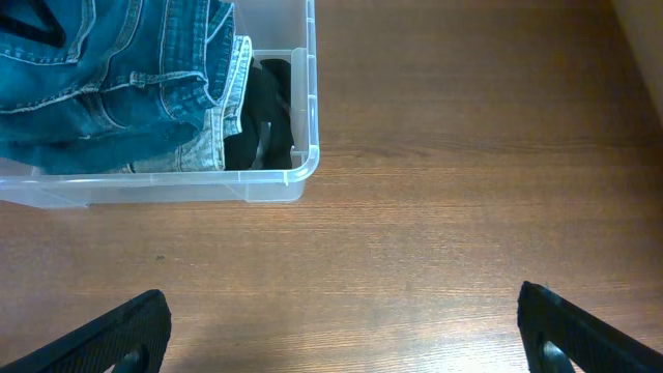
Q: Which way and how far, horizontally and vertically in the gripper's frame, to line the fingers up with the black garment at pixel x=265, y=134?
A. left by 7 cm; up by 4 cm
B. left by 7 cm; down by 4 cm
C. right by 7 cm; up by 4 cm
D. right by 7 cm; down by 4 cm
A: B. left by 7 cm; down by 4 cm
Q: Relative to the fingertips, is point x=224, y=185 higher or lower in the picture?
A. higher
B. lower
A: A. higher
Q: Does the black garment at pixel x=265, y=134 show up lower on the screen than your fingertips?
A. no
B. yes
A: A. no
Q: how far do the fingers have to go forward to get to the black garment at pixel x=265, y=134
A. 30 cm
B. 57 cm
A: A. 30 cm
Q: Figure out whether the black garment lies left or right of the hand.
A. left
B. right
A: A. left
